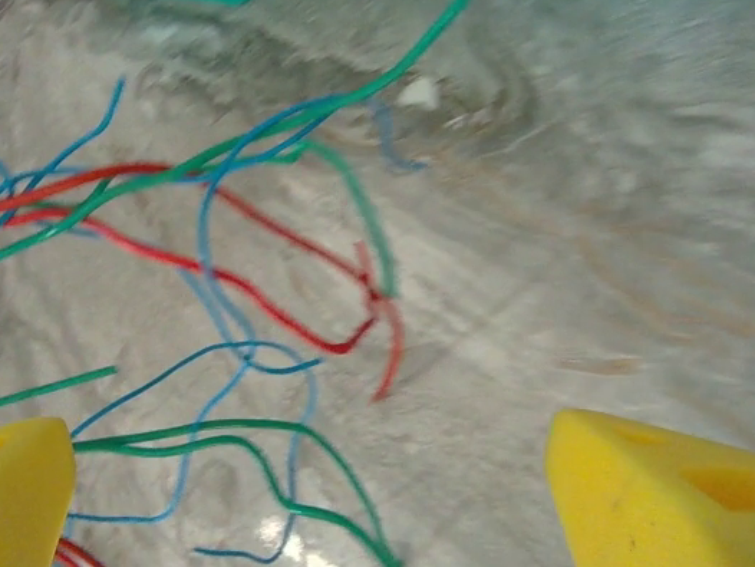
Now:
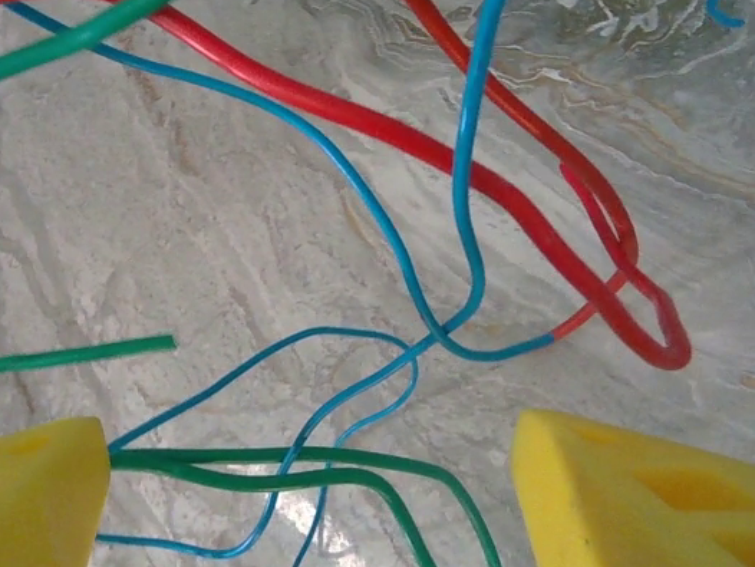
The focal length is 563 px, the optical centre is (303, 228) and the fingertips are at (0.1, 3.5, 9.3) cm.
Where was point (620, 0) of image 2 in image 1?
[467, 101]
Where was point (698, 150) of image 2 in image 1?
[524, 204]
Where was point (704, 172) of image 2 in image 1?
[529, 220]
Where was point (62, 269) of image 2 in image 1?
[82, 349]
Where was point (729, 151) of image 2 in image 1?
[544, 203]
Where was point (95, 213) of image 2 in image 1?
[105, 300]
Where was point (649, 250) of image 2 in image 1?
[497, 280]
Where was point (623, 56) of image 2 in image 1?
[470, 142]
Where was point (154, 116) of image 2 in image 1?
[145, 219]
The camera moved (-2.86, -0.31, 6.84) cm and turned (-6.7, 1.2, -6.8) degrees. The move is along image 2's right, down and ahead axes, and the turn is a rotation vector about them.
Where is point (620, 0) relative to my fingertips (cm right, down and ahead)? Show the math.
Match in image 1: (467, 101)
Lens distortion: small
With the camera's turn undone = (467, 101) rotated by (6.7, -1.2, 6.8) degrees = (477, 51)
Shift in x = 477 − 620 = -143 px
Pixels from centre = 477 − 303 = 174 px
Depth = (focal length × move right − pixels from centre × move ahead) / shift = (563 × (-2.86) − 174 × 6.84) / (-143) = (-1610.18 − 1190.16) / (-143) = -2800.34 / (-143) = 19.6 cm
Right of the camera ≈ 11.2 cm
Down from the camera ≈ -8.1 cm
From the fingertips = (right, down, depth) − fingertips = (11.2, -8.1, 19.6) − (0.1, 3.5, 9.3) = (11.1, -11.6, 10.3) cm
Is that point where the fingertips would close? no
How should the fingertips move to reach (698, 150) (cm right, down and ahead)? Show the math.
Match in image 1: (524, 204)
Lens distortion: small
With the camera's turn undone = (524, 204) rotated by (6.7, -1.2, 6.8) degrees = (518, 164)
Shift in x = 518 − 698 = -180 px
Pixels from centre = 518 − 303 = 215 px
Depth = (focal length × move right − pixels from centre × move ahead) / shift = (563 × (-2.86) − 215 × 6.84) / (-180) = (-1610.18 − 1470.6) / (-180) = -3080.78 / (-180) = 17.1 cm
Right of the camera ≈ 12.2 cm
Down from the camera ≈ -2.4 cm
From the fingertips = (right, down, depth) − fingertips = (12.2, -2.4, 17.1) − (0.1, 3.5, 9.3) = (12.1, -5.9, 7.8) cm
Is that point where the fingertips would close? no
